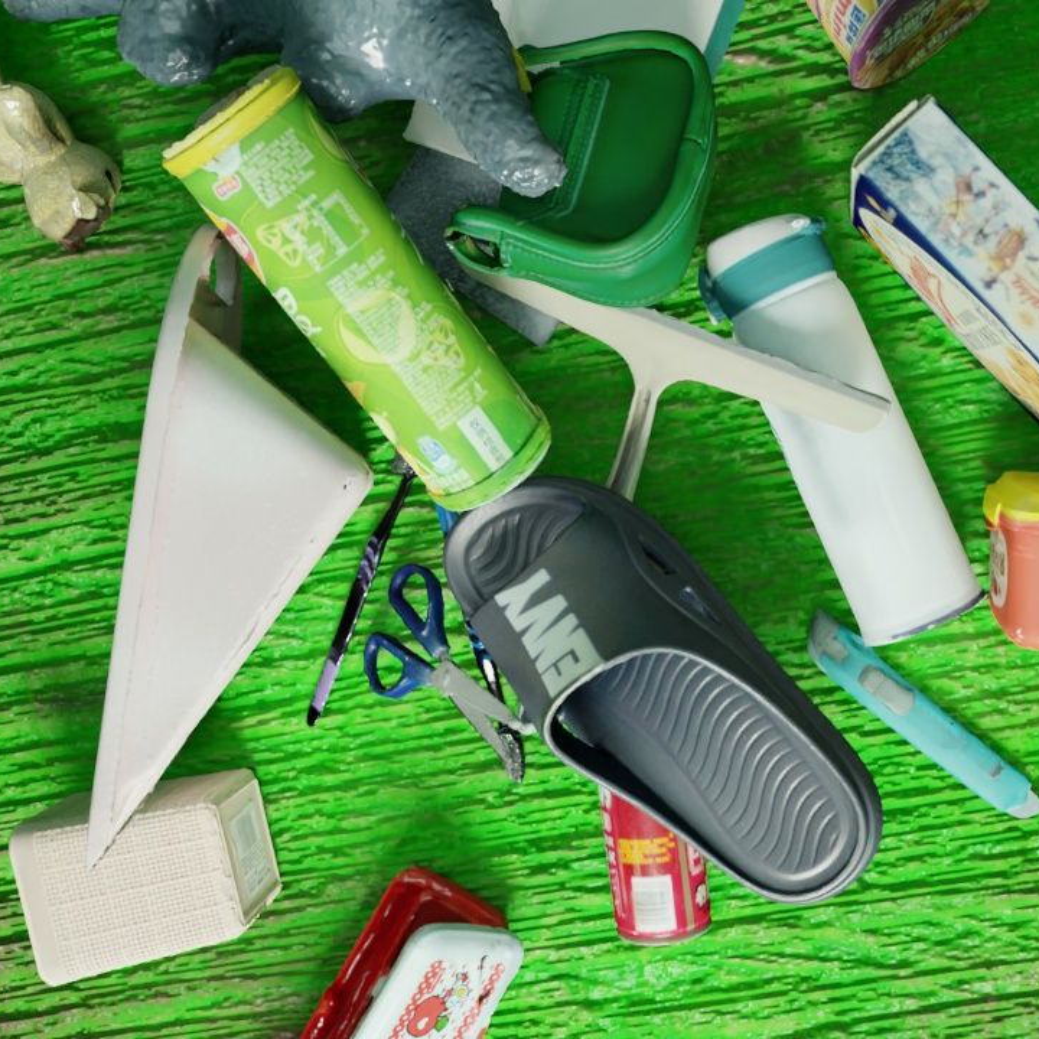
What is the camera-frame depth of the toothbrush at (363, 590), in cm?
74.5
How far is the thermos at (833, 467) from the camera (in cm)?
68.4
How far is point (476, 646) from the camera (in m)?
0.732
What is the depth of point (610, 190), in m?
0.613
